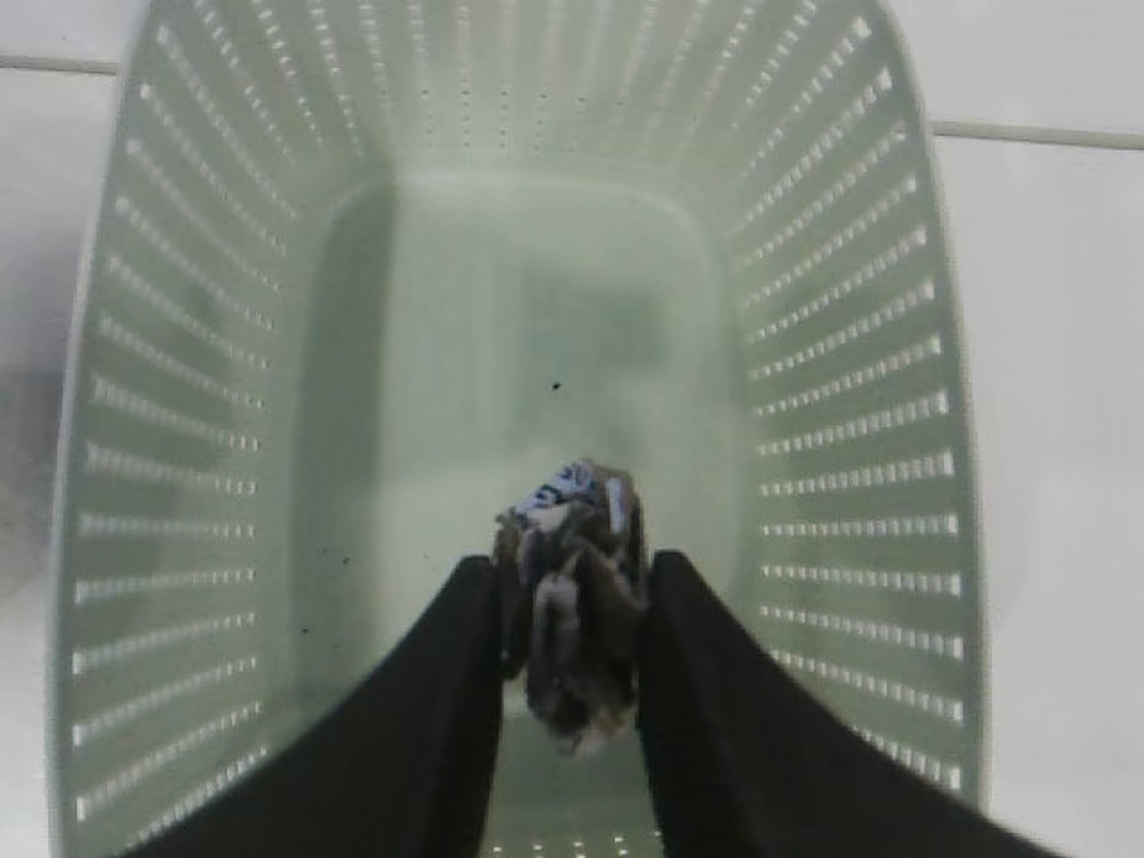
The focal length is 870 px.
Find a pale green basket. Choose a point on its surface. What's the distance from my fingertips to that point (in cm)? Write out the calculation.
Where the fingertips would meet: pixel (567, 579), depth ≈ 12.1 cm
Pale green basket: pixel (163, 449), depth ≈ 17.5 cm
Ahead = object depth - fingertip depth = 17.5 - 12.1 = 5.4 cm
Right of the fingertips ≈ -8.1 cm
Down from the fingertips ≈ -1.5 cm
Total distance = √(ahead² + right² + down²) = √(5.4² + (-8.1)² + (-1.5)²) = 9.8 cm
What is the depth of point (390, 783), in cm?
6.9
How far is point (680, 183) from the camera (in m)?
0.255
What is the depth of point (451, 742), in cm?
7.6
